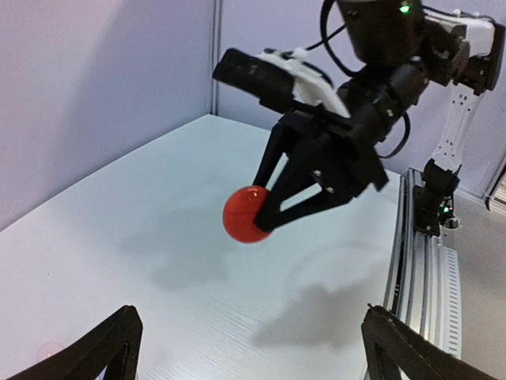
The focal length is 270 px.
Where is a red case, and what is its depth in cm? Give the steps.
Pixel: (247, 214)
Edge pixels: (244, 187), (248, 243)
Span in the image = √((248 − 244)² + (243 − 187)²) = 56 px
Physical span ≈ 4.5 cm
Distance = focal length × physical span / span in the image = 270 × 4.5 / 56 = 21.7 cm
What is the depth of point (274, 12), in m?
0.726
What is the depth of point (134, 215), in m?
0.499
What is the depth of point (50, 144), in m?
0.479
